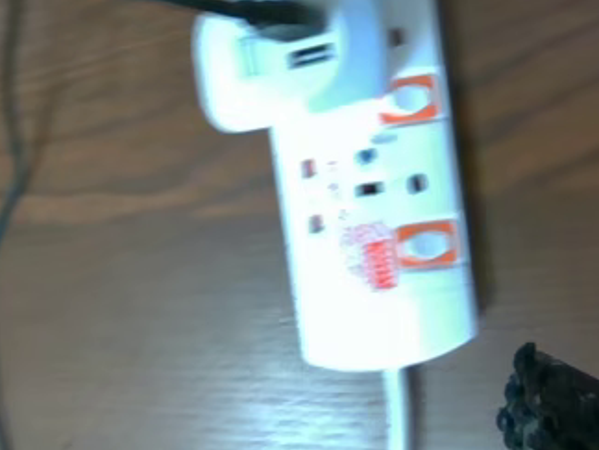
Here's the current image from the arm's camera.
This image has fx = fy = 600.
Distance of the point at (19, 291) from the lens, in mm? 331 mm
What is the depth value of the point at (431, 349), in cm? 24.0 cm
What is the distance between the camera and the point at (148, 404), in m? 0.313 m
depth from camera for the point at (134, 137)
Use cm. 29.4 cm
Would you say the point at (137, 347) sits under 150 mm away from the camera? nope
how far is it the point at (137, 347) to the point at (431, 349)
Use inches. 6.0 in
